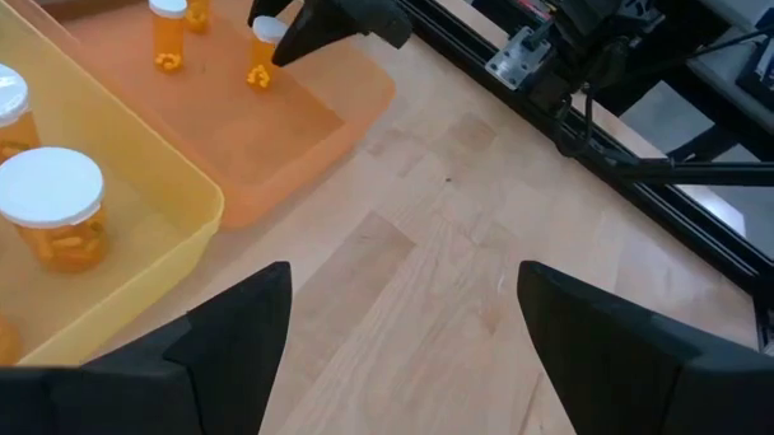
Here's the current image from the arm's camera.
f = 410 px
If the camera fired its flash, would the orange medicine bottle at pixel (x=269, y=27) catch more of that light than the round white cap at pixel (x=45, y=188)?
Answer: no
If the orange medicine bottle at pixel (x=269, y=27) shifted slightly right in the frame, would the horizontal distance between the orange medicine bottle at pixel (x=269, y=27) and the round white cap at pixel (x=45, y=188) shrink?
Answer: no
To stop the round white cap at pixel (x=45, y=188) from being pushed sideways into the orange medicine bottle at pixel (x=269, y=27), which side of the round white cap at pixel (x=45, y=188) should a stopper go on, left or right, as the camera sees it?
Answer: right
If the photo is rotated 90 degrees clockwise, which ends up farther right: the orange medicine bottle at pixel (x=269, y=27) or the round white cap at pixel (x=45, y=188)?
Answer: the orange medicine bottle
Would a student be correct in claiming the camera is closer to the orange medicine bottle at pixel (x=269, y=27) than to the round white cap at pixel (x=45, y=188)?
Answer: no
